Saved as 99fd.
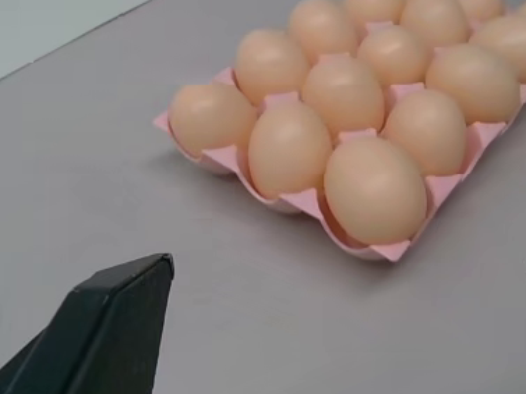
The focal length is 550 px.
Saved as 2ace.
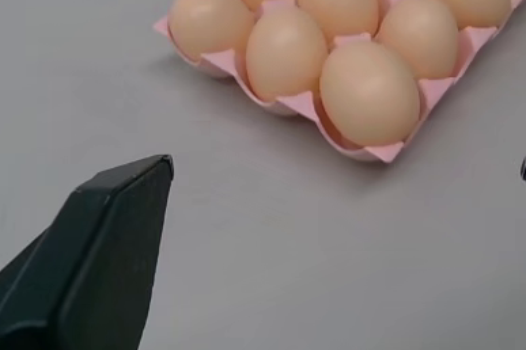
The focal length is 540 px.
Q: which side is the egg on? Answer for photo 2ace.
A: Right
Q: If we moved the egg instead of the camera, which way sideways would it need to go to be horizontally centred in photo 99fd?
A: Left
